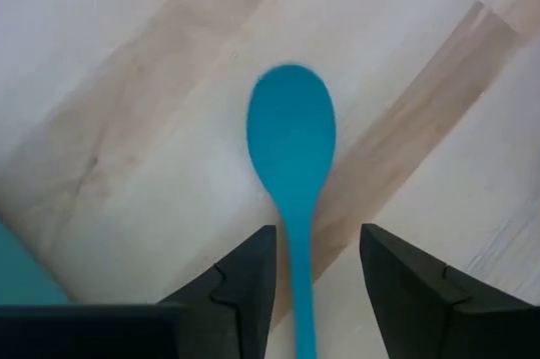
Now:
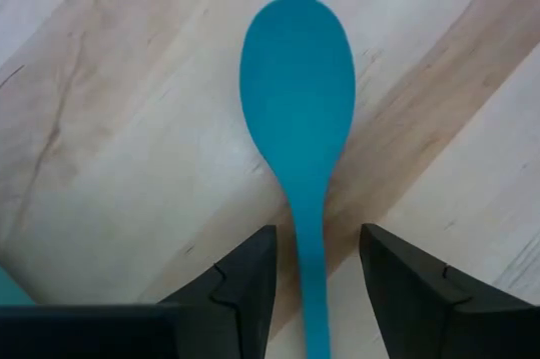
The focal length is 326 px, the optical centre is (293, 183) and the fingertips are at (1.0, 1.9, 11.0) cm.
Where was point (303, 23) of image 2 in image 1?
[295, 84]
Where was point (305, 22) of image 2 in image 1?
[297, 84]
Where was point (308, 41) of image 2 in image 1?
[299, 97]
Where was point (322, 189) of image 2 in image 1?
[311, 209]
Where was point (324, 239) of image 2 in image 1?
[311, 250]
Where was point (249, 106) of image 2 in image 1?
[254, 144]
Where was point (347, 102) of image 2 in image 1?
[330, 141]
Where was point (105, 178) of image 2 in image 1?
[134, 197]
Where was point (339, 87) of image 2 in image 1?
[323, 131]
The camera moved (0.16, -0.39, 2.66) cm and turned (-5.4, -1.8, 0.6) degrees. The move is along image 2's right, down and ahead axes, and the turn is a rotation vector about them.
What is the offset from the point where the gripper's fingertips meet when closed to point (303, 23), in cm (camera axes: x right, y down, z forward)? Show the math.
Same point in image 1: (295, 84)
Lens distortion: small
Corrected for the turn = (295, 84) rotated by (5.4, 1.8, -0.6) degrees = (304, 49)
Disparity in y = 49 − 23 = 26 px
Pixels from centre = 49 − 183 = -134 px
Depth = (focal length × move down − pixels from centre × move ahead) ÷ disparity = (326 × (-0.39) − (-134) × 2.66) ÷ 26 = (-127.14 − (-356.44)) ÷ 26 = 229.3 ÷ 26 = 8.8 cm
Right of the camera = (x − centre x) × depth ÷ focal length = (303 − 293) × 8.8 ÷ 326 = 0.3 cm
Down from the camera = (y − centre y) × depth ÷ focal length = (23 − 183) × 8.8 ÷ 326 = -4.3 cm
From the fingertips = (right, down, depth) − fingertips = (0.3, -4.3, 8.8) − (1.0, 1.9, 11.0) = (-0.7, -6.2, -2.2) cm
Would the fingertips close on that exact spot? no
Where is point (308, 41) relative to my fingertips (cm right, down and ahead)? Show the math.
Same point in image 1: (299, 97)
Lens distortion: small
Corrected for the turn = (299, 97) rotated by (5.4, 1.8, -0.6) degrees = (309, 63)
Disparity in y = 63 − 41 = 22 px
Pixels from centre = 63 − 183 = -120 px
Depth = (focal length × move down − pixels from centre × move ahead) ÷ disparity = (326 × (-0.39) − (-120) × 2.66) ÷ 22 = (-127.14 − (-319.2)) ÷ 22 = 192.06 ÷ 22 = 8.7 cm
Right of the camera = (x − centre x) × depth ÷ focal length = (308 − 293) × 8.7 ÷ 326 = 0.4 cm
Down from the camera = (y − centre y) × depth ÷ focal length = (41 − 183) × 8.7 ÷ 326 = -3.8 cm
From the fingertips = (right, down, depth) − fingertips = (0.4, -3.8, 8.7) − (1.0, 1.9, 11.0) = (-0.6, -5.7, -2.3) cm
Would the fingertips close on that exact spot? no
